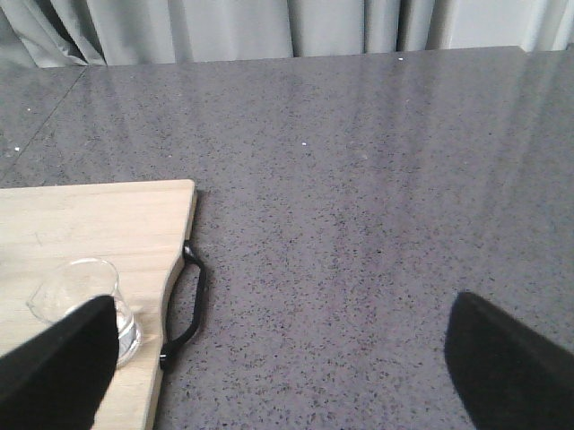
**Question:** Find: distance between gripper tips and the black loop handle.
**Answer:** approx. 8.2 inches

